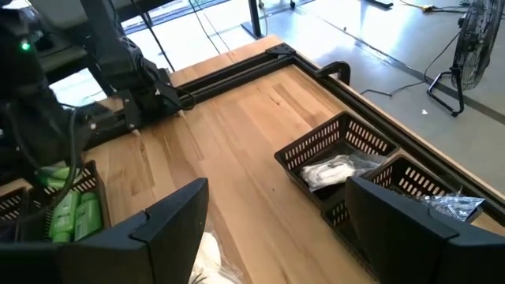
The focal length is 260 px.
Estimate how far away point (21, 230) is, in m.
0.368
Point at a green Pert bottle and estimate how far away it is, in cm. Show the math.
Position in the image: (88, 217)
Endpoints: (76, 215), (101, 217)
Size in pixels = √((101 − 76)² + (217 − 215)²) = 25 px
Actual size ≈ 4.0 cm
Distance = focal length × actual size / size in pixels = 260 × 4.0 / 25 = 41.6 cm
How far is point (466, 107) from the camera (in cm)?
157.3
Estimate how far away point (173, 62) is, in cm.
250.2
